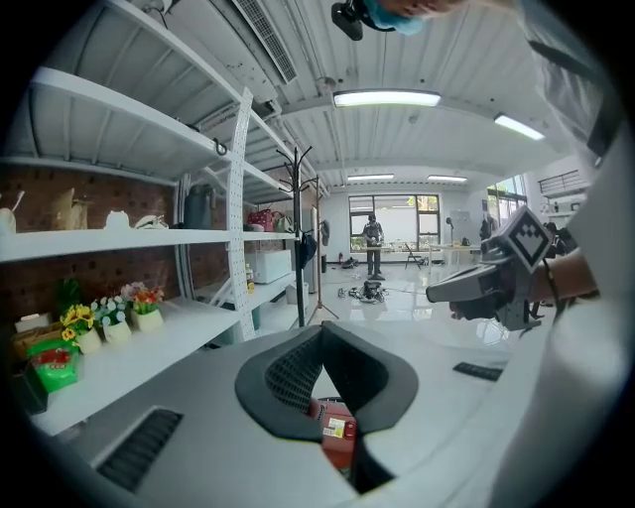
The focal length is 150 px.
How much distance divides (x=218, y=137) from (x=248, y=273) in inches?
45.54

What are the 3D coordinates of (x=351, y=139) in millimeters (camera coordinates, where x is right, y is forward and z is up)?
(619, 2384, 2189)

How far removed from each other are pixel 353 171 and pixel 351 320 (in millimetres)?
3806

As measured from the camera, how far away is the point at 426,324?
1368 mm

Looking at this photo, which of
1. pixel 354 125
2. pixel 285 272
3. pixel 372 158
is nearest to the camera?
pixel 285 272

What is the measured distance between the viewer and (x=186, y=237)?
0.45 meters

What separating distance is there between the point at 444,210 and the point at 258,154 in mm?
5754

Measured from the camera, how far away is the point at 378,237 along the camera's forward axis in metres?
3.42

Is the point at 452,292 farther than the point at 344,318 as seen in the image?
No

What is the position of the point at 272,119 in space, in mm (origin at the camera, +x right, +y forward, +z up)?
(-588, 1452, 1705)

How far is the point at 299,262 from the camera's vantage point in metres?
1.16

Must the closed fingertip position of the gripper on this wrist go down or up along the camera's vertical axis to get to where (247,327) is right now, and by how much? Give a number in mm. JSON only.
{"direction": "down", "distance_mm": 374}

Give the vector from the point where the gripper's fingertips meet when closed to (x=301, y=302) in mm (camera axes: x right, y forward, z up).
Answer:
(-154, 1073, -337)

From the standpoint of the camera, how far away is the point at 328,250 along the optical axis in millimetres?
5025

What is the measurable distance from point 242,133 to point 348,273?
3709 millimetres

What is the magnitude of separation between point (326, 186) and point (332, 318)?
436.8 centimetres

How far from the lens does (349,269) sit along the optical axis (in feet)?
14.53

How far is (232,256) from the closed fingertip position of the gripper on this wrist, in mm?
733

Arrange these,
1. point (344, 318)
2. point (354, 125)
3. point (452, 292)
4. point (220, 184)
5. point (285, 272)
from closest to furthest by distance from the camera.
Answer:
point (452, 292), point (220, 184), point (285, 272), point (344, 318), point (354, 125)

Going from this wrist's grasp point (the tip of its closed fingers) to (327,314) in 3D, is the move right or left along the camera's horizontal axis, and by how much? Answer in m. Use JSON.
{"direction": "right", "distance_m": 0.106}

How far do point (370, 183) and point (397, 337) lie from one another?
4747 mm

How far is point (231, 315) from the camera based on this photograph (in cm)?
67.5

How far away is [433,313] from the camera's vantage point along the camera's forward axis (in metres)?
1.58

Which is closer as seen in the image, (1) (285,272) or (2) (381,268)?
(1) (285,272)

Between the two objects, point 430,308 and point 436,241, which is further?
point 436,241

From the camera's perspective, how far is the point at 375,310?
1.85 meters

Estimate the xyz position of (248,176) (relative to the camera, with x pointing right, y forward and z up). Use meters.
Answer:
(-0.494, 0.920, 0.552)
